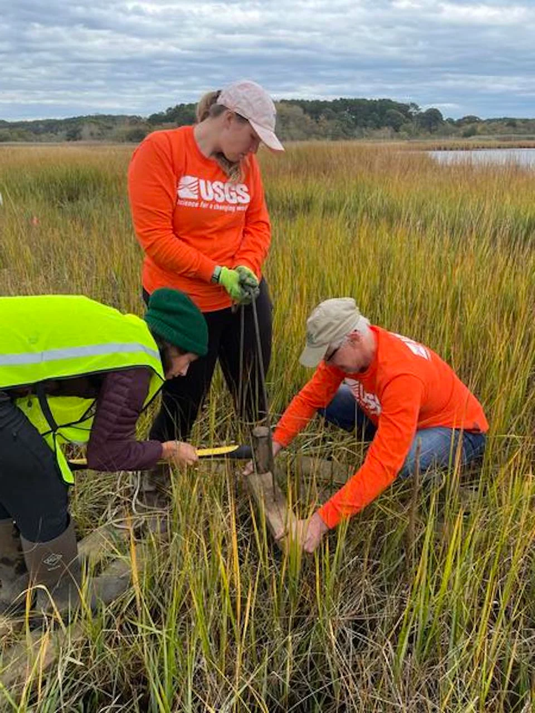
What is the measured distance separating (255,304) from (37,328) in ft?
2.85

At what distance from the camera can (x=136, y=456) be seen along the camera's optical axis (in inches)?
59.2

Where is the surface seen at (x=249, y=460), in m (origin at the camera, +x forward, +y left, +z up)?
(1.91, 0.06, -0.34)

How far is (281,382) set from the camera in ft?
8.32

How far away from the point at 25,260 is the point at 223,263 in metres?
3.13

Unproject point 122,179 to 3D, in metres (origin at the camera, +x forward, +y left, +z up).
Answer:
(8.37, 2.10, 2.58)

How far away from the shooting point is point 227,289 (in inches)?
75.6

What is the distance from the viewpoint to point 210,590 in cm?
136

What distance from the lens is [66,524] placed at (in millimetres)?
1574

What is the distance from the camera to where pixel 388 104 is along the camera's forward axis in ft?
102

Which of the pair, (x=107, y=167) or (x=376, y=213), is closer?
(x=376, y=213)

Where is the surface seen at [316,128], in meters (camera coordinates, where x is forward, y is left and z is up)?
(16.44, -1.39, 6.50)

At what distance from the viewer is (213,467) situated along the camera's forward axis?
1.81 metres

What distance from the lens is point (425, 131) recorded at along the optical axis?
3041 cm

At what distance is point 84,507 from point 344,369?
104cm

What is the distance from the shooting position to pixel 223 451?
5.79 ft

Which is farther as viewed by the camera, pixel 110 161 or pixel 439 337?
pixel 110 161

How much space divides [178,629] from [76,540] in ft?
2.03

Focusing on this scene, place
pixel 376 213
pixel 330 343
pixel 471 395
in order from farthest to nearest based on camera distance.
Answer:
pixel 376 213, pixel 471 395, pixel 330 343

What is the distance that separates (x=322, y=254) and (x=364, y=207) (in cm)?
256

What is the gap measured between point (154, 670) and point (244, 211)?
58.0 inches

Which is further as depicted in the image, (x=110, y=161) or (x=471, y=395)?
(x=110, y=161)

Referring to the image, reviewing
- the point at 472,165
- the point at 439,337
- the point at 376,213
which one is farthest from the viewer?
the point at 472,165
